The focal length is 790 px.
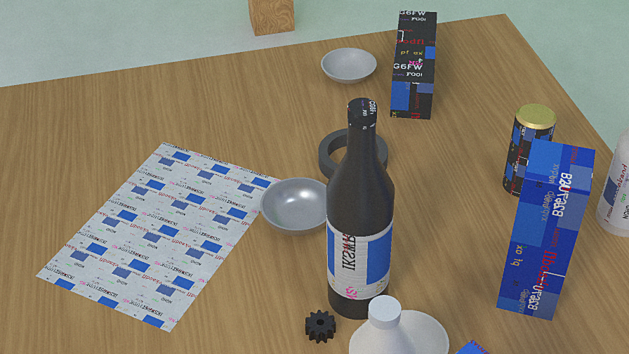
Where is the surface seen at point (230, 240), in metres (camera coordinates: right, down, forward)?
(-0.114, 0.086, 1.072)

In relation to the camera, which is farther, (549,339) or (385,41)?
(385,41)

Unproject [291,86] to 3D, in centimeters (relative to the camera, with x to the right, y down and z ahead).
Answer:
(-3.8, -15.3, 132.7)

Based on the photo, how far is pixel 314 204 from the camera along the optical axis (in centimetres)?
111.0

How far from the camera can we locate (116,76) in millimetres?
1359

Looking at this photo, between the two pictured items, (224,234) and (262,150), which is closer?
(224,234)

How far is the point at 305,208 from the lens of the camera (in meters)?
1.11

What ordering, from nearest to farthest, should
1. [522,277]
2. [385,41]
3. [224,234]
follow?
[522,277]
[224,234]
[385,41]

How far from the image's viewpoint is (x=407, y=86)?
1215 millimetres

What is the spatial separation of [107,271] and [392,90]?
0.51 m

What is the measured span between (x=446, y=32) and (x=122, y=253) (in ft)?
2.37

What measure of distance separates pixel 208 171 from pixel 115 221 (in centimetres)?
15.7

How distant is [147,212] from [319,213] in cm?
24.3

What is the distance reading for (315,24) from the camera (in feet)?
8.67

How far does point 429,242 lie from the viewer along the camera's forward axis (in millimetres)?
1062

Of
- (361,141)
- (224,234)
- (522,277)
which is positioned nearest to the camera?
(361,141)

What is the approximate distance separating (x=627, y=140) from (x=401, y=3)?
183.7 centimetres

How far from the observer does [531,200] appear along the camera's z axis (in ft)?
2.78

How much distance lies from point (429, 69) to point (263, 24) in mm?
1425

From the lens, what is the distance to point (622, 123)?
7.320 ft

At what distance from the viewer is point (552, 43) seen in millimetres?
2532

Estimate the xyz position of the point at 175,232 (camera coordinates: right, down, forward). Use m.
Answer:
(-0.190, 0.077, 1.085)
